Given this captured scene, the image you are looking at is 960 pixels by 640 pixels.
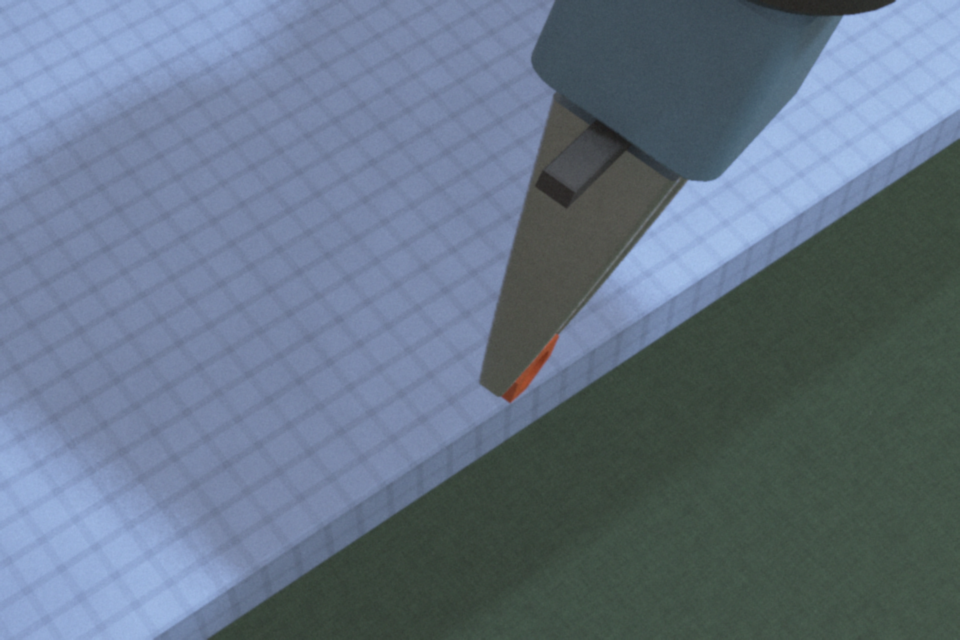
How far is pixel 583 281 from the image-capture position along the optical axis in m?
0.393

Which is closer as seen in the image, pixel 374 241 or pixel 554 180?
pixel 554 180

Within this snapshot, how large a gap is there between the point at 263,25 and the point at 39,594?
10.44 inches

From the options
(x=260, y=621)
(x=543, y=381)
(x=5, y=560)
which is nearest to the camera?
(x=5, y=560)

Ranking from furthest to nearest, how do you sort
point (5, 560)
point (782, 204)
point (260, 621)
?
point (260, 621), point (782, 204), point (5, 560)

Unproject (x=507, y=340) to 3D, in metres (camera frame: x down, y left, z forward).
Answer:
(0.005, -0.007, 0.420)

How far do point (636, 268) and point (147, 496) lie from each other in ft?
0.665

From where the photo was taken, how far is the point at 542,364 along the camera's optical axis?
0.453 metres

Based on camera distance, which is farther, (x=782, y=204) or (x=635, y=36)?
(x=782, y=204)

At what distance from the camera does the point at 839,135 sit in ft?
2.246

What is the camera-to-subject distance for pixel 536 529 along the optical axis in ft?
4.789

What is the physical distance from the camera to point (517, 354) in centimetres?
42.1

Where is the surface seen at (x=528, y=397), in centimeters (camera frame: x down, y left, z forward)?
(2.9, -1.8, 62.4)

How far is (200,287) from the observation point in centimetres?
64.1

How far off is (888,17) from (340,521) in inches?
12.78

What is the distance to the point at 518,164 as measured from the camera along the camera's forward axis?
2.213 feet

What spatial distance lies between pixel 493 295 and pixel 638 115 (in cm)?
29.6

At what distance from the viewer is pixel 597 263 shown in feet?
1.269

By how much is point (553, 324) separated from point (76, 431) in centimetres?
26.1

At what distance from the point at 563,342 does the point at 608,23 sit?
0.979 ft

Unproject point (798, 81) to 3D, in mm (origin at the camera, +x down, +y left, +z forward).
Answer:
(-52, -70, 369)

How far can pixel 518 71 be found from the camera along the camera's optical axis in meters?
0.701

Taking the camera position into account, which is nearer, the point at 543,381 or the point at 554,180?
the point at 554,180
